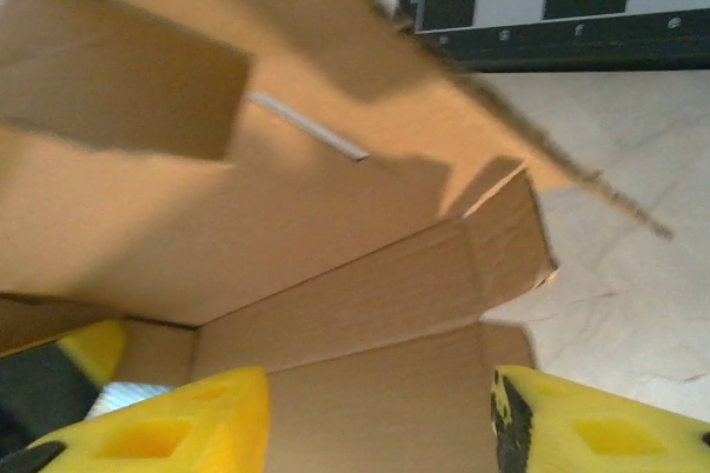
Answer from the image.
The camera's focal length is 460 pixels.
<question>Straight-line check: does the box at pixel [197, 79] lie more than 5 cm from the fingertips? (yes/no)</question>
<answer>Yes</answer>
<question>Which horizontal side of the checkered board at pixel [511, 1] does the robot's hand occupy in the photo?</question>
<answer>Left</answer>
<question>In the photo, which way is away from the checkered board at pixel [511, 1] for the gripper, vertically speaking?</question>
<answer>Down</answer>
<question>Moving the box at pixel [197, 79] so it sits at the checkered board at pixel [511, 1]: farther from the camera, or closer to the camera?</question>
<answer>Farther</answer>
